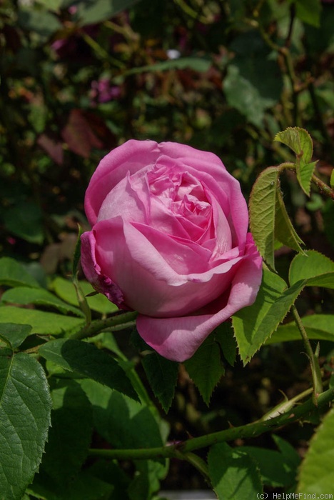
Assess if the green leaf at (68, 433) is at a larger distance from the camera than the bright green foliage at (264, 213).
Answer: Yes.
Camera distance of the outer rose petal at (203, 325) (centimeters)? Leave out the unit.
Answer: 30.1
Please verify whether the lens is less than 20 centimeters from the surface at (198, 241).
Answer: No.
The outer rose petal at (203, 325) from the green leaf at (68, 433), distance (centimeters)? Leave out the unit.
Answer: 11.0
